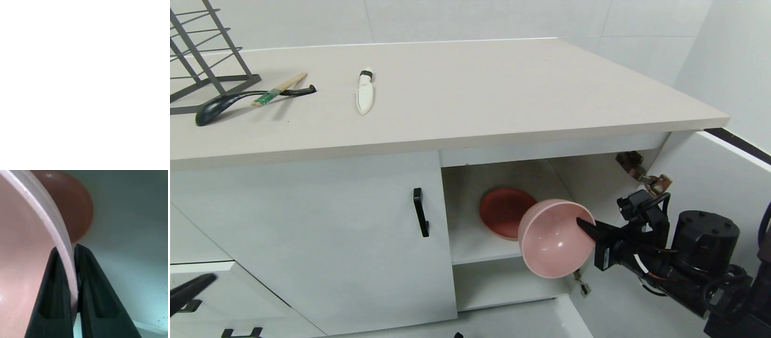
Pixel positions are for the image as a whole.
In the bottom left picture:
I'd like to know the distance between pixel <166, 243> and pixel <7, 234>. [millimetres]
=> approx 200 millimetres
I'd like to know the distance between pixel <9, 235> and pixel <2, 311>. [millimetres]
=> approx 52 millimetres
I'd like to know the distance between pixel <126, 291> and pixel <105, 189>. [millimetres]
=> approx 150 millimetres
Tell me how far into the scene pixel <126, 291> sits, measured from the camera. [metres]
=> 0.246 metres or so.
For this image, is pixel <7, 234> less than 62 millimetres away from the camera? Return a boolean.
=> False
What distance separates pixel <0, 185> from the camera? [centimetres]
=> Close to 11.5 centimetres.
